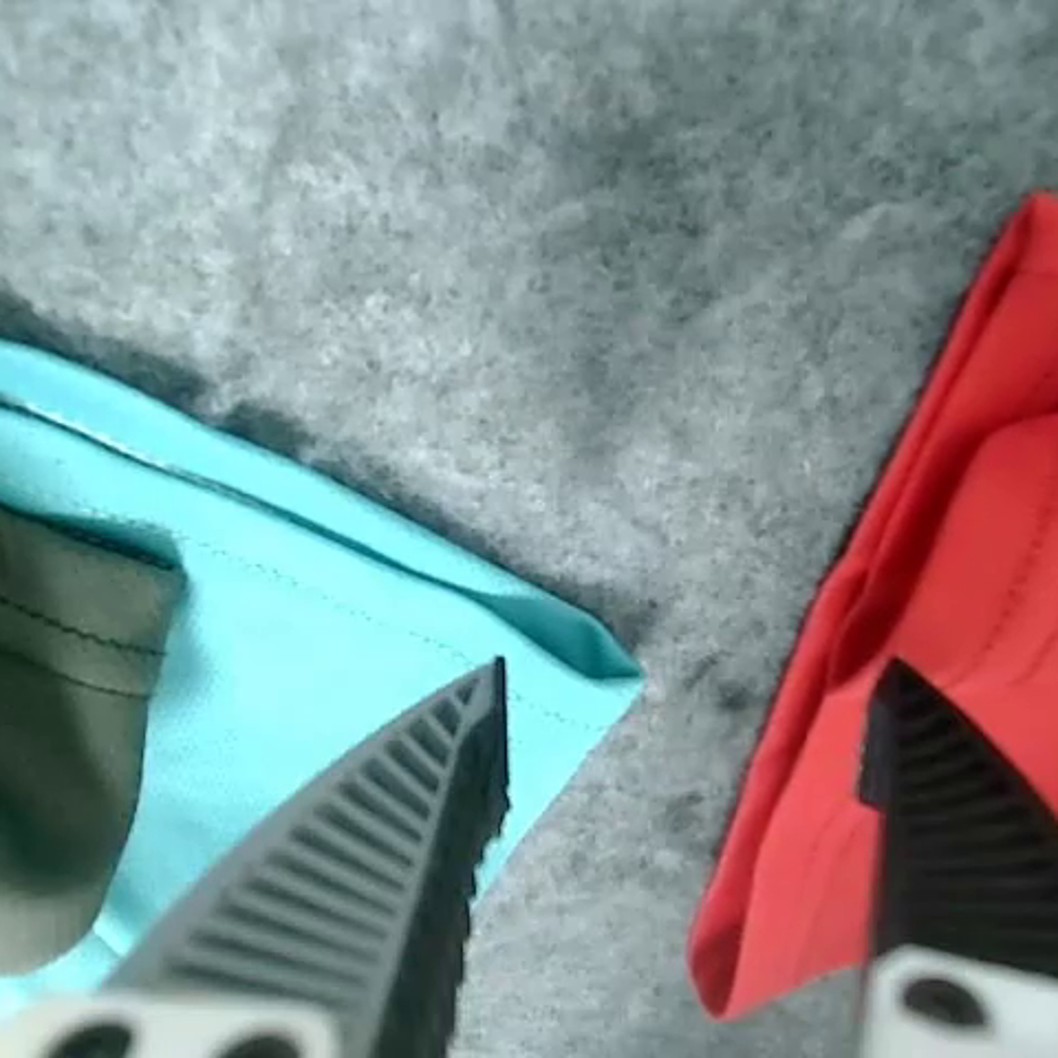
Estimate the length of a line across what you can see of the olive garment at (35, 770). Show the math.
Real span ≈ 6.0 cm
Edges: (35, 519), (35, 966)
Span in the image = 966 − 519 = 447 px
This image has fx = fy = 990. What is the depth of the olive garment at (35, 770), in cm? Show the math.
Distance = focal length × real span ÷ span in the image = 990 × 6.0 ÷ 447 = 13.3 cm
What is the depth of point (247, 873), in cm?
8.9
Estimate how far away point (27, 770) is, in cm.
13.1
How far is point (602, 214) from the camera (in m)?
0.12
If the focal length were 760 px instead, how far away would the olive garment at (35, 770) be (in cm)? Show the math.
Distance = focal length × real span ÷ span in the image = 760 × 6.0 ÷ 447 = 10.2 cm
